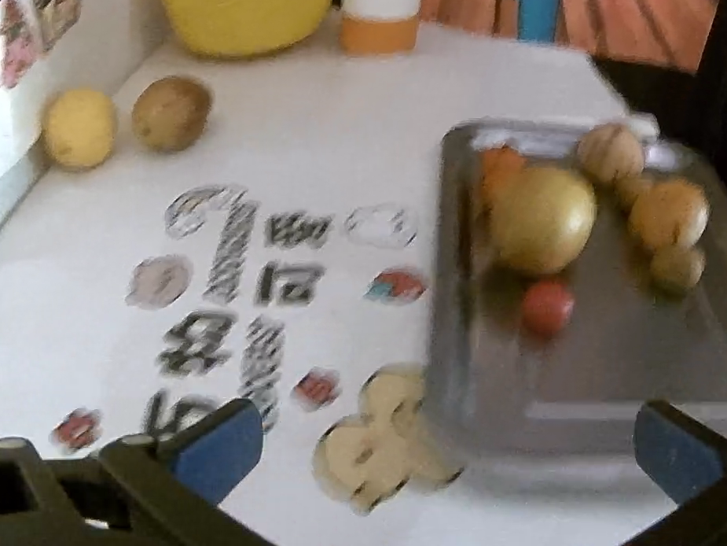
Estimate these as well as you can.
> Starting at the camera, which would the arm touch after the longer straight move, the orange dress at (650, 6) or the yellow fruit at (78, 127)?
The orange dress.
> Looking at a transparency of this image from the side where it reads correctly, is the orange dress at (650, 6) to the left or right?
Right.
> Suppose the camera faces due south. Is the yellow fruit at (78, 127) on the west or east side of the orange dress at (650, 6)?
East.
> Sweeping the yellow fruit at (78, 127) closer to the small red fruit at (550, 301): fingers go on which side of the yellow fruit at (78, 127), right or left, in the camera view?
Left.
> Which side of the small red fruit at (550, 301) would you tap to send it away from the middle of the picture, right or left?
Left.
